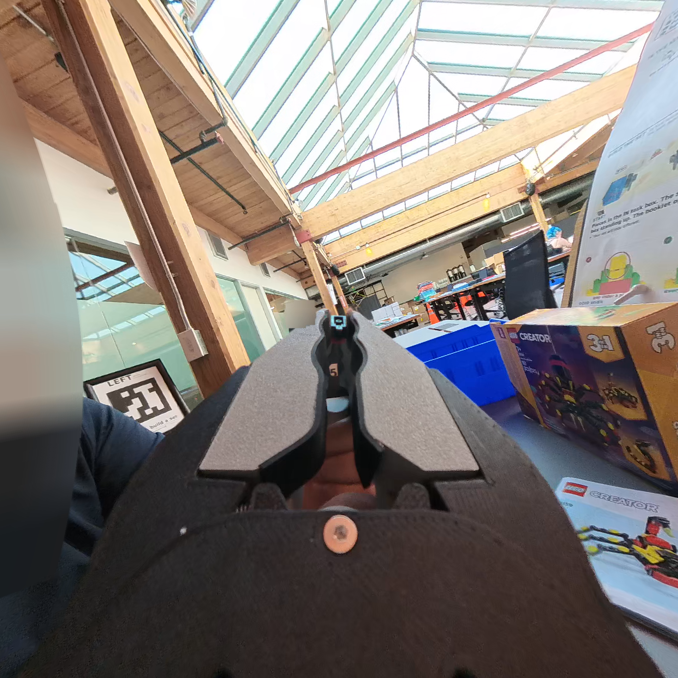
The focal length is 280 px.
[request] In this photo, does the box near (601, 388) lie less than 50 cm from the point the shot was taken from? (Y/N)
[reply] Y.
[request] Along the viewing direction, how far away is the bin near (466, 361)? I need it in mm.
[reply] It's roughly 459 mm from the lens.
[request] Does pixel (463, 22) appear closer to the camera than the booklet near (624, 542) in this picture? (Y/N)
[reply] N.
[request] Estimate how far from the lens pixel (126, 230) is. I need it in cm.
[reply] Around 286.9 cm.
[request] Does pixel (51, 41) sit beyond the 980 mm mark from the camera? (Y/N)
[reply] Y.
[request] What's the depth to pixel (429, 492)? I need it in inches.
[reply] Close to 2.4 in.
